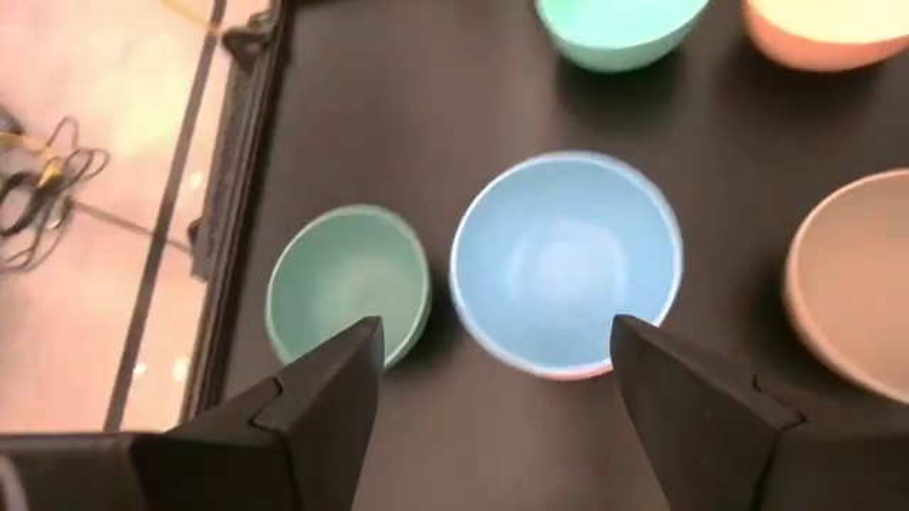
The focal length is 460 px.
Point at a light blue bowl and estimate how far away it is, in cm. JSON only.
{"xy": [565, 263], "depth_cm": 37.0}
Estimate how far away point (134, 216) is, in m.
1.758
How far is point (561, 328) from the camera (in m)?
0.352
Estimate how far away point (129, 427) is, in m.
1.477
